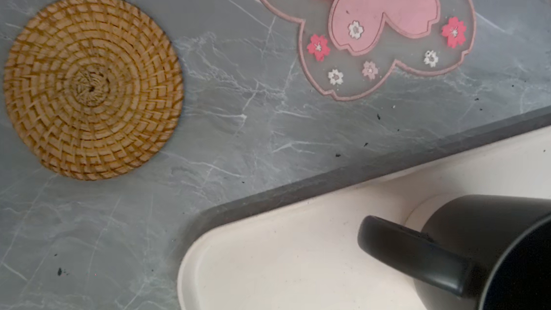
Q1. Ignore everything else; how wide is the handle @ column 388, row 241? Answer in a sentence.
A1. A gripper closing on the handle @ column 388, row 241 needs an opening of about 1.6 cm.

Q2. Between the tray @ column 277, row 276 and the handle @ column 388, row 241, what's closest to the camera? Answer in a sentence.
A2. Of the tray @ column 277, row 276 and the handle @ column 388, row 241, the lower depth value goes to the handle.

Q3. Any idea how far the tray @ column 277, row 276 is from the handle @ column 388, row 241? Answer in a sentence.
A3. Measured point to point, the tray @ column 277, row 276 and the handle @ column 388, row 241 are 10.0 cm apart.

